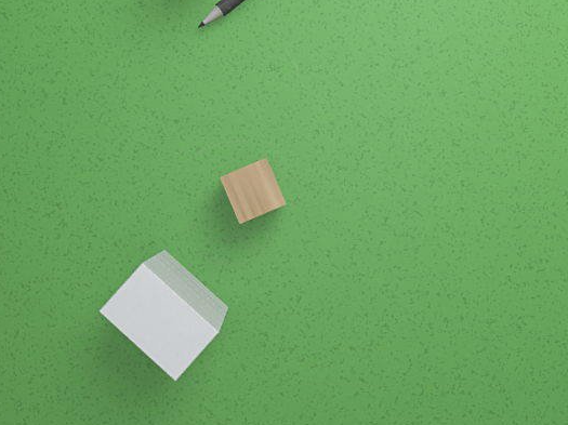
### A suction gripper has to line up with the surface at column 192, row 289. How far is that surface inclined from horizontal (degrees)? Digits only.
90

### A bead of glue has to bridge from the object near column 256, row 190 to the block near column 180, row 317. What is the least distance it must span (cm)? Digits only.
4.9

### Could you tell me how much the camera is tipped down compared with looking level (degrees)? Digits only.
86

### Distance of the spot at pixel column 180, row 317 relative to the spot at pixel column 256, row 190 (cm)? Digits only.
8.3

